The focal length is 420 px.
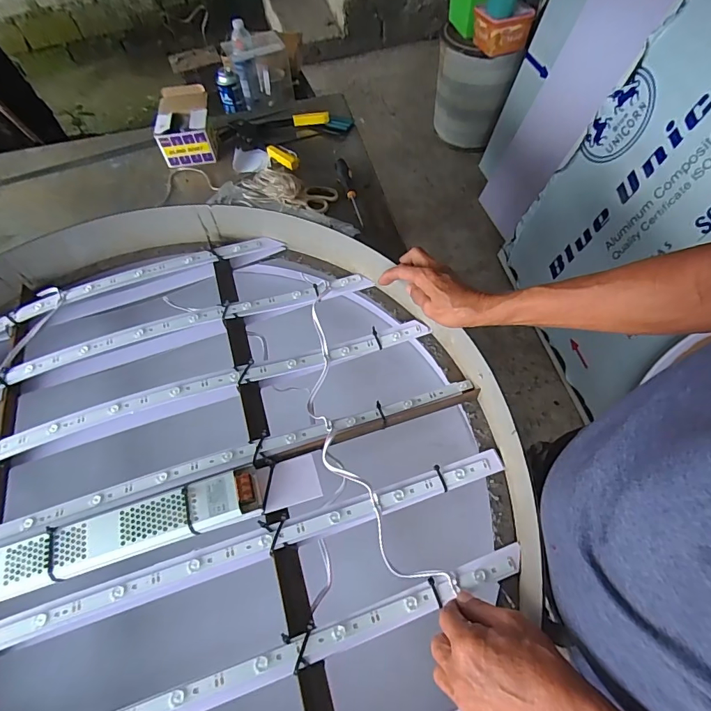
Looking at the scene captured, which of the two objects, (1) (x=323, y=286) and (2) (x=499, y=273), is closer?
(1) (x=323, y=286)

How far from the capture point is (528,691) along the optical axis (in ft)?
1.024

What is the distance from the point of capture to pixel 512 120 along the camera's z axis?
1.777m

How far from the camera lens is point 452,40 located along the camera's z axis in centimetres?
190.5

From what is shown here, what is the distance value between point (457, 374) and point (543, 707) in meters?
0.357

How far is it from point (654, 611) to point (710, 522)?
8.7 cm

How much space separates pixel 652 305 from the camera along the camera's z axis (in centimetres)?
41.1

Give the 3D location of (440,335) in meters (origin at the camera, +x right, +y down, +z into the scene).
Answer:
(0.121, -0.028, 0.601)

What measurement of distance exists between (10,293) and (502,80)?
6.669ft

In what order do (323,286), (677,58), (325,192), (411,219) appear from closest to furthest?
(323,286) → (325,192) → (677,58) → (411,219)

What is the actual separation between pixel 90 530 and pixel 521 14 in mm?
2192

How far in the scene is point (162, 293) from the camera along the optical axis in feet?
2.284

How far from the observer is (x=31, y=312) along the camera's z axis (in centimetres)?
64.4

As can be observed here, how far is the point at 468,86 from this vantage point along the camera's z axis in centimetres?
191.6

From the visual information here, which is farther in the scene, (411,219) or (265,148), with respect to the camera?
(411,219)

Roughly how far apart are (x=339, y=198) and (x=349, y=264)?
11.54 inches

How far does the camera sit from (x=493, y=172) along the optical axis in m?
1.865

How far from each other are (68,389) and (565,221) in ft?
4.847

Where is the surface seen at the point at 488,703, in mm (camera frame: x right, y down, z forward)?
(102, 266, 324)

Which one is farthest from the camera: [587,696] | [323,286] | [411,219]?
[411,219]

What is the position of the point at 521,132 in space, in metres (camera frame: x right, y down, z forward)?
(0.700, -0.940, 1.782)

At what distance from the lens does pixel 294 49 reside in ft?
4.812

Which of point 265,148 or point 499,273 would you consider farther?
point 499,273
